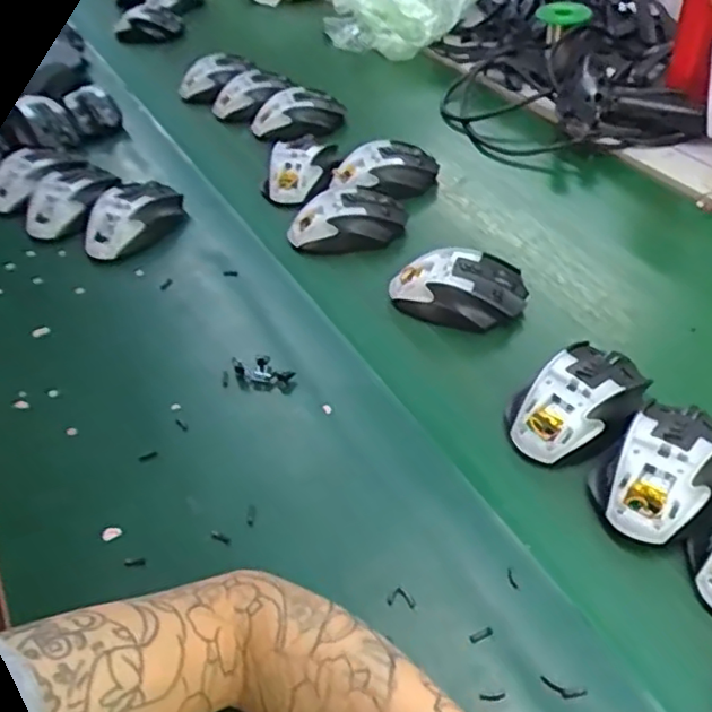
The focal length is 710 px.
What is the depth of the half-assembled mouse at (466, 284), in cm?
62.1
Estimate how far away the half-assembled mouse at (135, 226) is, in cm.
72.4
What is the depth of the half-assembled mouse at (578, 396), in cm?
51.7
